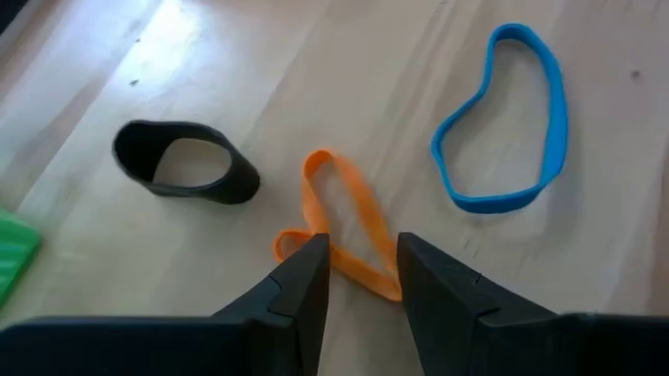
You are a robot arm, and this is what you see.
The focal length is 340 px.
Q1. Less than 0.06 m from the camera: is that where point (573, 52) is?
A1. no

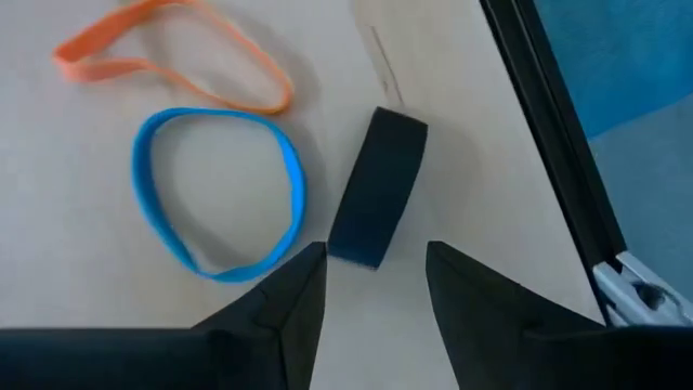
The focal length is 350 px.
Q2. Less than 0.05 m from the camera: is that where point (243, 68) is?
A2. no

